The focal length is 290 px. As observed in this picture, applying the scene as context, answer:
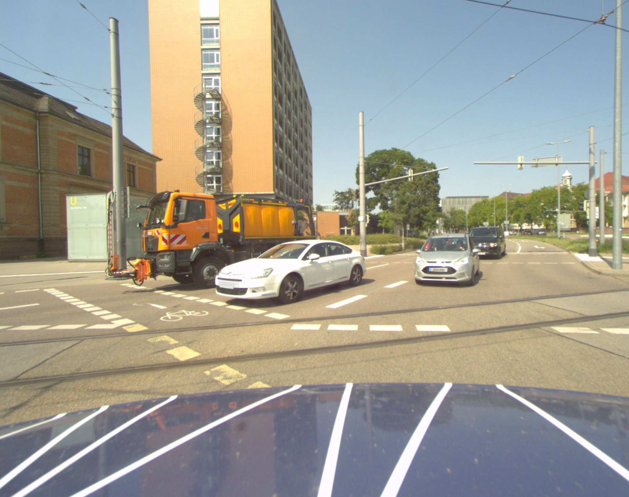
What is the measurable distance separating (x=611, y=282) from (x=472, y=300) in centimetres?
558

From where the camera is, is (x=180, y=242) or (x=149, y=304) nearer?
(x=149, y=304)

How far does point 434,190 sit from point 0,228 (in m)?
54.5

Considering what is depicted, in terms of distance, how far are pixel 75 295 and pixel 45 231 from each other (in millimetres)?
19024

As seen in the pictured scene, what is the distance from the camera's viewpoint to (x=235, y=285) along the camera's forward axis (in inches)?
254

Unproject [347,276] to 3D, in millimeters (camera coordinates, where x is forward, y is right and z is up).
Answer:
(8414, 1015, -806)

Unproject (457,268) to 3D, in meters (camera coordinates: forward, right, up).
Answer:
(8.17, 4.27, -0.59)

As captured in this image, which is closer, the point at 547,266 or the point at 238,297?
the point at 238,297

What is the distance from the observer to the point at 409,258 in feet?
71.1

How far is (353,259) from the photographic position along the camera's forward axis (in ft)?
29.2

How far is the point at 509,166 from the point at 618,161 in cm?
799

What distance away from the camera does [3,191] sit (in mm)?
22505

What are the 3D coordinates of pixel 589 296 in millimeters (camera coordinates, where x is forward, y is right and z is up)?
(6866, 7244, -1278)

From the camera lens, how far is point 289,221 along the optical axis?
11689 mm

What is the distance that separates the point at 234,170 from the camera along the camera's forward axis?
44134mm

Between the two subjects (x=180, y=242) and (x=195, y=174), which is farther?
(x=195, y=174)

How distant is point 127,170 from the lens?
33.1 meters

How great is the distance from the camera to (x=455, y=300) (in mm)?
7262

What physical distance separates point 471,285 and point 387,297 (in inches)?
101

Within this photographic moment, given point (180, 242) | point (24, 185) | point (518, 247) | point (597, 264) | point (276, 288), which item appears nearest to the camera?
point (276, 288)

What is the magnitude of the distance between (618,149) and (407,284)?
8653 millimetres

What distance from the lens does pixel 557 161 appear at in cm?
1520

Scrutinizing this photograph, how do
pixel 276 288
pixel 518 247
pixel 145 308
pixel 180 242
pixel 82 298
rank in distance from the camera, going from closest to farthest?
1. pixel 276 288
2. pixel 145 308
3. pixel 180 242
4. pixel 82 298
5. pixel 518 247
